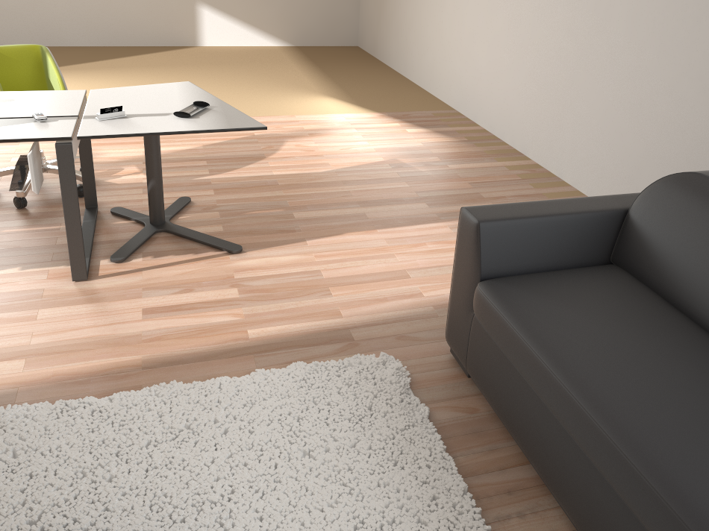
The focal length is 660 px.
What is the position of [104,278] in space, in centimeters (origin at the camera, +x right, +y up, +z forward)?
(-116, -6, 309)

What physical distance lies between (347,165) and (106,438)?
9.06 ft

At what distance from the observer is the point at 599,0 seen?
12.7 feet

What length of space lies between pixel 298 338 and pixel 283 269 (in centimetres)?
57

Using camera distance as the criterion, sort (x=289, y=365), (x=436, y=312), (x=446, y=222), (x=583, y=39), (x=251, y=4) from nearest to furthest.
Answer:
(x=289, y=365)
(x=436, y=312)
(x=446, y=222)
(x=583, y=39)
(x=251, y=4)

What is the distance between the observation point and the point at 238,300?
118 inches

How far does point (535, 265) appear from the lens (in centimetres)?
239

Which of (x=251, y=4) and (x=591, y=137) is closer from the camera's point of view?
(x=591, y=137)

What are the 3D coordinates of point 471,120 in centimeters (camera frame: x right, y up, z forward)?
(104, 128, 570)

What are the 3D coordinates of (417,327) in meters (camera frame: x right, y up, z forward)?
(0.27, -0.26, 2.87)

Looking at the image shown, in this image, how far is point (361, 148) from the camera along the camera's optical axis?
4.89 m

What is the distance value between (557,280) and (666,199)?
1.62 feet

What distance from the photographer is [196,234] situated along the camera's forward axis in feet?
11.4

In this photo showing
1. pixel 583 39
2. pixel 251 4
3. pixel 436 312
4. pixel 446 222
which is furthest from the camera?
pixel 251 4

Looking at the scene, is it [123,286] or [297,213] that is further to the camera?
[297,213]

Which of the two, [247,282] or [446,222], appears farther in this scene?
[446,222]

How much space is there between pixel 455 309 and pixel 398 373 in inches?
12.7

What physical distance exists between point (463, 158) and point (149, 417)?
10.5 feet

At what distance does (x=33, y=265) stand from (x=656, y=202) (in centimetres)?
275

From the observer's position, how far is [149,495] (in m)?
2.00

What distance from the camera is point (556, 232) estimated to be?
239cm

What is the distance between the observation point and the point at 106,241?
3.41 metres

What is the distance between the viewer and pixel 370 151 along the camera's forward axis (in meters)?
4.83
